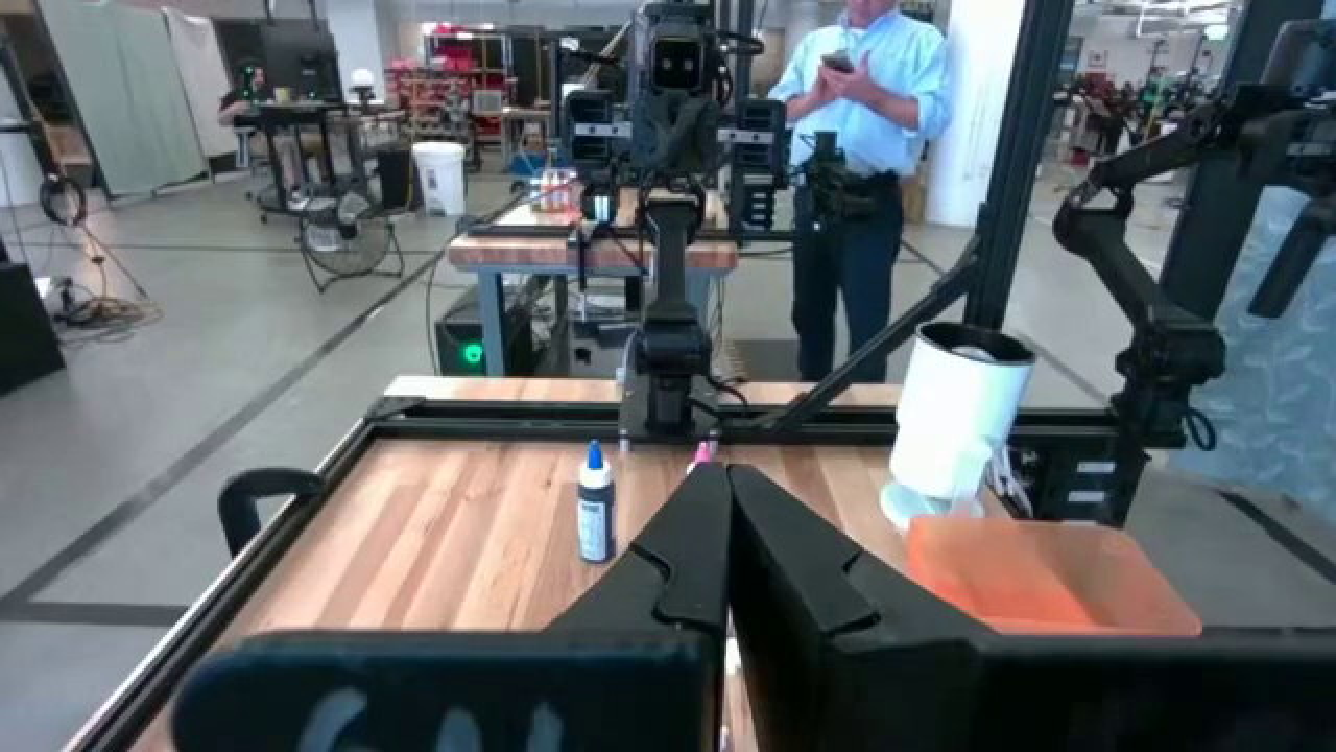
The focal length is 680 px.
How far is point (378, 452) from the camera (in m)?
0.794
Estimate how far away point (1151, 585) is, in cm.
52.0
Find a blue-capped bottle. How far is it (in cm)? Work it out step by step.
Pixel: (595, 473)
Edges: (597, 443), (597, 562)
Size in pixels = 562 - 443 = 119 px
Real size ≈ 11.0 cm
Depth = focal length · real size / size in pixels = 680 · 11.0 / 119 = 62.9 cm
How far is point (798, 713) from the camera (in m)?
0.068
